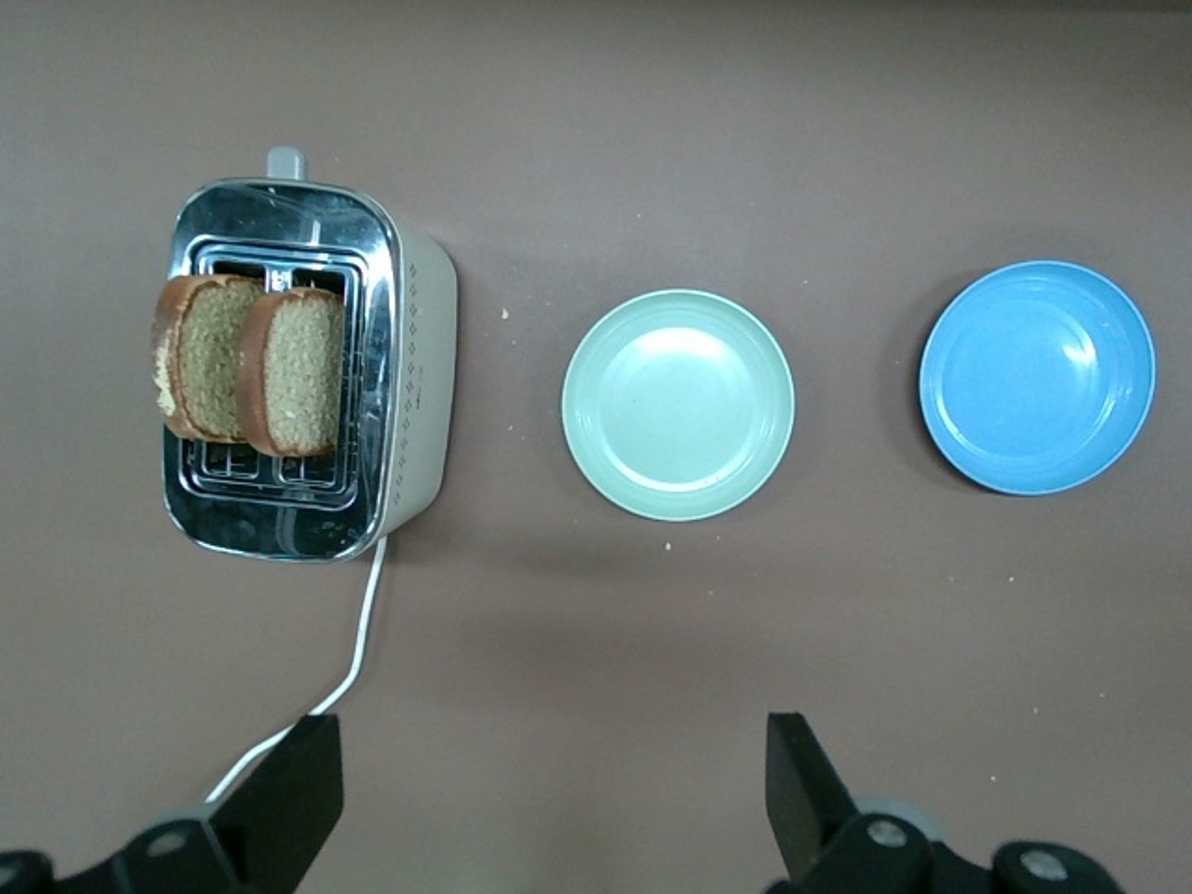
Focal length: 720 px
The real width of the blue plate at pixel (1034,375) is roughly 19 centimetres.
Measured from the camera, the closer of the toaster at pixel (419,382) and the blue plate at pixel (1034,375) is the toaster.
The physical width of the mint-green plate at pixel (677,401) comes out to 20 centimetres.
